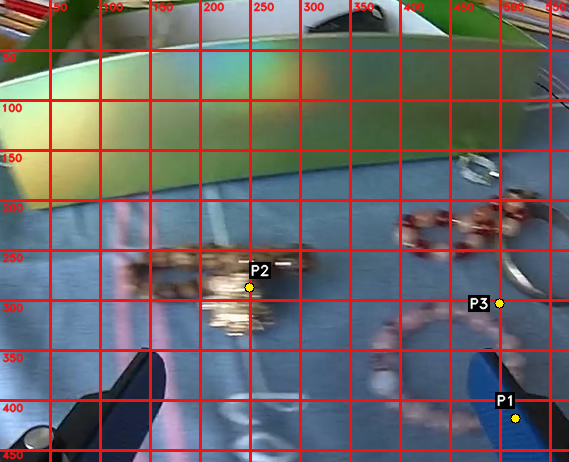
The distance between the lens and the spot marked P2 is 0.148 meters.
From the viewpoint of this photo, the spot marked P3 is 0.158 meters away.
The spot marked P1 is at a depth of 0.078 meters.
